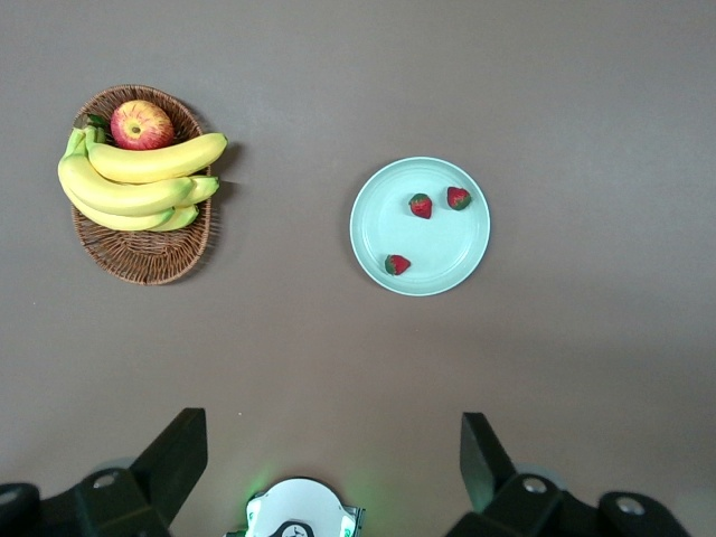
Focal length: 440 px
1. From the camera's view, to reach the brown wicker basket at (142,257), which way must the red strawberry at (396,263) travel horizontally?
left
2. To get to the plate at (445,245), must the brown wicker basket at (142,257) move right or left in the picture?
right
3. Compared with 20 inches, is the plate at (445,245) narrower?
Yep
